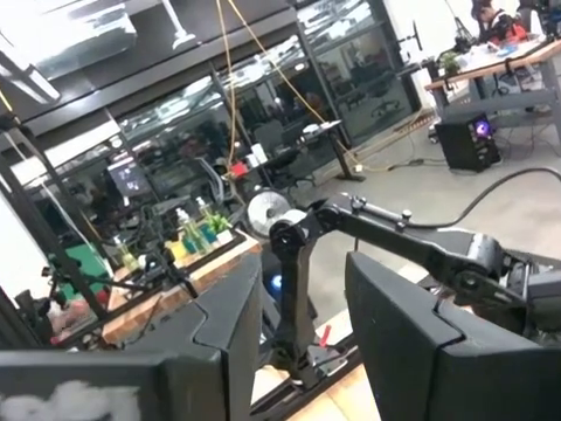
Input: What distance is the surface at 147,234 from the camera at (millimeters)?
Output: That's 1749 millimeters.
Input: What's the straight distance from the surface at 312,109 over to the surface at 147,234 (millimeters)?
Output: They're about 3827 millimeters apart.
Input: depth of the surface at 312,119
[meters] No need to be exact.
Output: Depth: 5.05 meters.
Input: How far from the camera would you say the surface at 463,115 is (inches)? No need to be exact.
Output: 132 inches, roughly.
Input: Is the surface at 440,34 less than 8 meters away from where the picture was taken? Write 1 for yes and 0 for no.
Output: 1
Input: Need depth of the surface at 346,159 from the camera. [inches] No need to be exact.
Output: Roughly 202 inches from the viewpoint.
